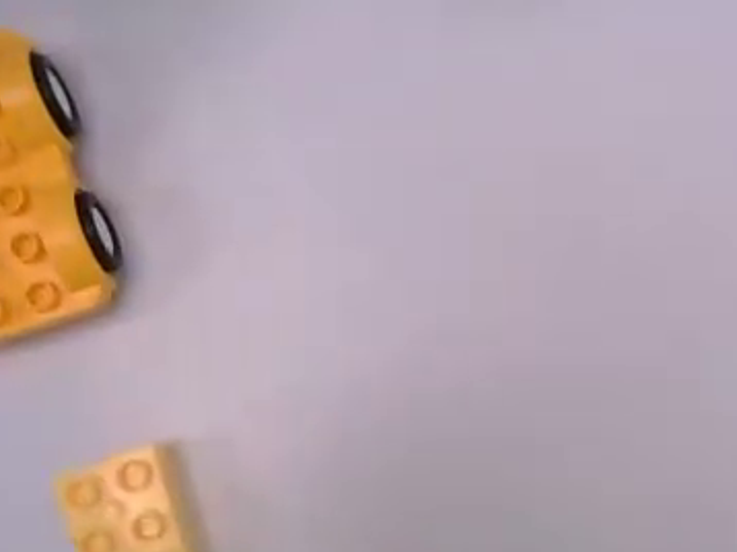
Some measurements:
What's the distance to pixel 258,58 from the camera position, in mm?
295mm
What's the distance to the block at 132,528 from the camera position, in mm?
249mm
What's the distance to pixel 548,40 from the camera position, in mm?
296mm
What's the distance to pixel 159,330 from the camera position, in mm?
279mm
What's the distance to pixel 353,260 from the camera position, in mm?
283mm
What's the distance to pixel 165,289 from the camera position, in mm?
282mm
